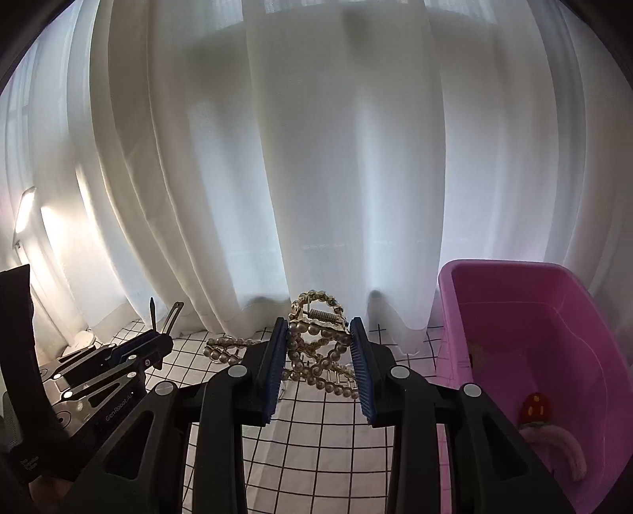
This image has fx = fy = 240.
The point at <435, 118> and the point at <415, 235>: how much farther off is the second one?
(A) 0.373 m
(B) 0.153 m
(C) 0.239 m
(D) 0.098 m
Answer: D
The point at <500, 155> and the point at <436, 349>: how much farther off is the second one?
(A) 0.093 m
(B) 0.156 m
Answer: B
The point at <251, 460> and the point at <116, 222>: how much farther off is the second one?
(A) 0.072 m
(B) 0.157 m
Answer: A
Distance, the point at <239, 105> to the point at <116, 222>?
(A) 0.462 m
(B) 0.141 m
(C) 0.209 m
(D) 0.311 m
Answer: D
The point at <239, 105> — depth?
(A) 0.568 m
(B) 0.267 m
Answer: B
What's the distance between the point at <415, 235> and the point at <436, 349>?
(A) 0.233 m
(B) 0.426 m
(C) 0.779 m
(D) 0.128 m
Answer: A
